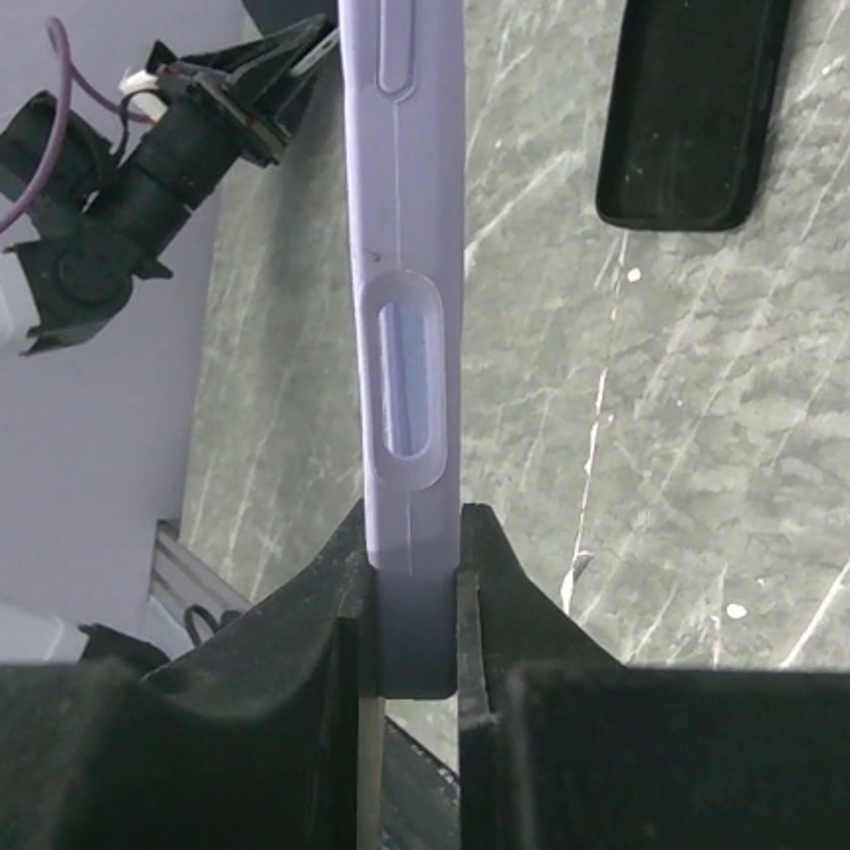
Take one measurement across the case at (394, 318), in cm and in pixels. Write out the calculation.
Real size: about 1.2 cm
Edges: (355, 318), (460, 318)
Size in pixels = 460 - 355 = 105 px
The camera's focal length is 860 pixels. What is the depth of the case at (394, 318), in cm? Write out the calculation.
Depth = focal length * real size / size in pixels = 860 * 1.2 / 105 = 9.8 cm
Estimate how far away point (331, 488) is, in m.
0.562
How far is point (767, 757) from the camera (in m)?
0.032
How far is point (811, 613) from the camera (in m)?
0.288
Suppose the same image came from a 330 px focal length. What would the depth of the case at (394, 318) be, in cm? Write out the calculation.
Depth = focal length * real size / size in pixels = 330 * 1.2 / 105 = 3.8 cm
